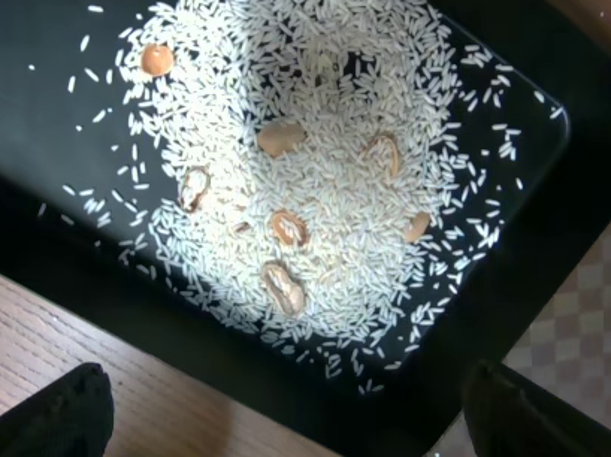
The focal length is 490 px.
fingers to the rice at <236, 278> forward along the gripper's pointing direction:
11.4 centimeters.
the black tray at <520, 318> forward distance from tips along the approach axis:
9.2 centimeters.
